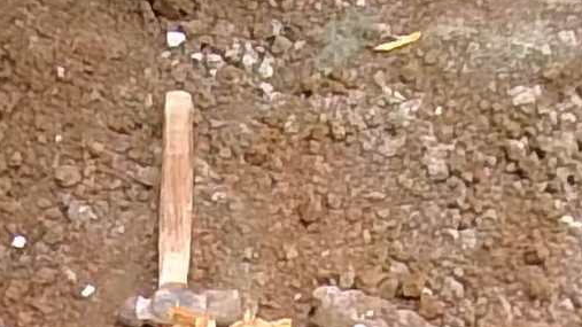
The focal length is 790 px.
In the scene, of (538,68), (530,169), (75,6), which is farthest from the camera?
(75,6)

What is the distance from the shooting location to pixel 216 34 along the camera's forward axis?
3.161ft

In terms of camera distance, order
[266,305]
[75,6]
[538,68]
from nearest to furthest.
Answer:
1. [266,305]
2. [538,68]
3. [75,6]

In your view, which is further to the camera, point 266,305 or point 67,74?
point 67,74

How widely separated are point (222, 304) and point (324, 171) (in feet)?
0.657

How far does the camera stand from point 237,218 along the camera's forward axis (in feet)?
2.549

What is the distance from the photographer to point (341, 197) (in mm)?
799

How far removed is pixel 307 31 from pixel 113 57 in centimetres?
23.5

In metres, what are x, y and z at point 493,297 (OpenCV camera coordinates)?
(0.184, 0.122, 0.721)

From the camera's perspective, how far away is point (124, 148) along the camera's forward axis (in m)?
0.832

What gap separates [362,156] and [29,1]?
47.9cm

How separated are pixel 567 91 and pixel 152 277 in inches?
18.84

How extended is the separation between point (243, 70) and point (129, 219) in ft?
0.778

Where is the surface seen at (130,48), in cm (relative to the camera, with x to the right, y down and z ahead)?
(-19.3, -13.8, 94.1)

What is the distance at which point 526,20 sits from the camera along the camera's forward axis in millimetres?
921

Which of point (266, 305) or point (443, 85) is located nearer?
point (266, 305)

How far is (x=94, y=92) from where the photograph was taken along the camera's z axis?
89.9 centimetres

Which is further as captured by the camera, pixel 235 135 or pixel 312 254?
pixel 235 135

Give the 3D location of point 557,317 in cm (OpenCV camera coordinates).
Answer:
(23.8, 13.8, 70.9)

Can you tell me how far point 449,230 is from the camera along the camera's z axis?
76.9 centimetres

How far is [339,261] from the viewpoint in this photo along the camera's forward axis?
752 mm

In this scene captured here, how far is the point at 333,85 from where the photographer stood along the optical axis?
895 millimetres

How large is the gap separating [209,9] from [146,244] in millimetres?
360
